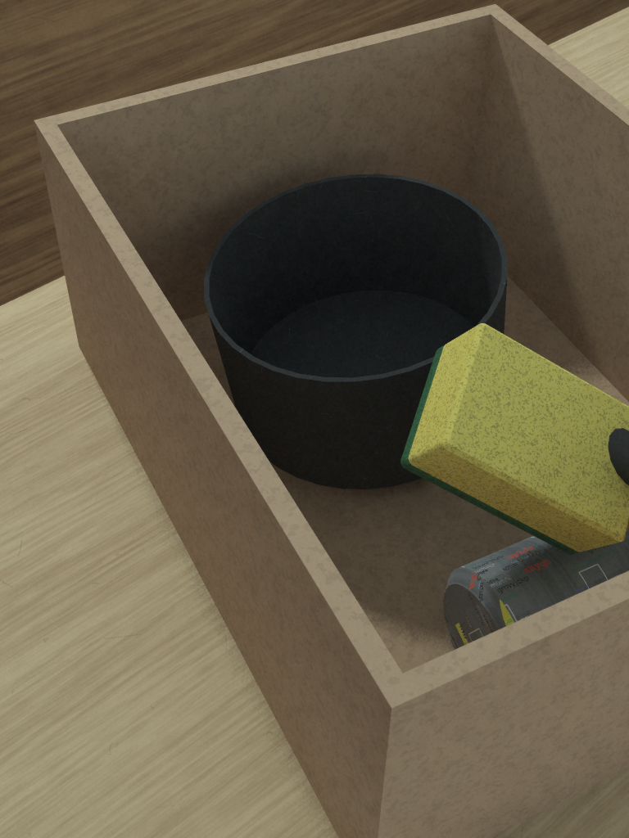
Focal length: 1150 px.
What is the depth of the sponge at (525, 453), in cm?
52.5
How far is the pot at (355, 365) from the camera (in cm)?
70.3
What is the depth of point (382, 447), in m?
0.628
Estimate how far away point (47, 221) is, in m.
1.164
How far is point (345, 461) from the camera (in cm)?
63.9
